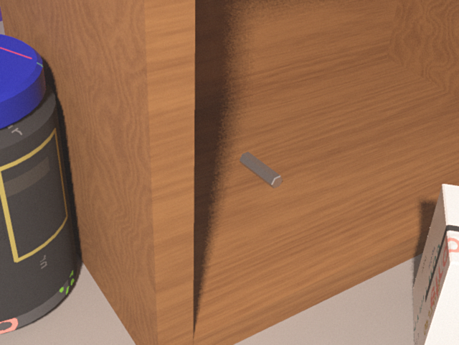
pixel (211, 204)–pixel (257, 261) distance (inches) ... 2.1
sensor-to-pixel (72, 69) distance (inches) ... 10.7
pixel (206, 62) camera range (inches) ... 17.6
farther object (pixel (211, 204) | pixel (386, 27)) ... pixel (386, 27)
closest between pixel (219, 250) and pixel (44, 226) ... pixel (44, 226)
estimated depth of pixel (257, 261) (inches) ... 13.3
